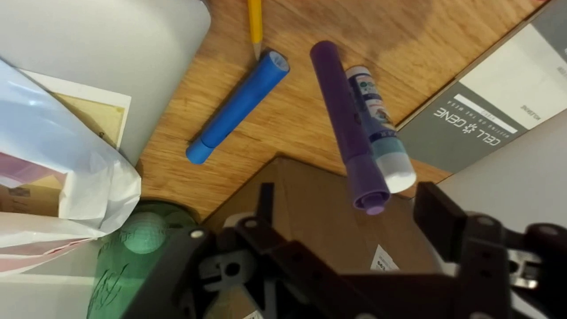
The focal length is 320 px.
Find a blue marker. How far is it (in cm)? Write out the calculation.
Position in the image: (270, 71)
Edges: (228, 100), (245, 117)
Span in the image = sqrt((245 - 228)^2 + (117 - 100)^2) = 24 px
Real span: about 1.7 cm
Depth = focal length * real span / span in the image = 320 * 1.7 / 24 = 22.7 cm
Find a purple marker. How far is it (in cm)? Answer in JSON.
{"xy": [369, 188], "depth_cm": 15.4}
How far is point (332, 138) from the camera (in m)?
0.300
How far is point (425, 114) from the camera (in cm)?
28.2
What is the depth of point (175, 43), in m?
0.185
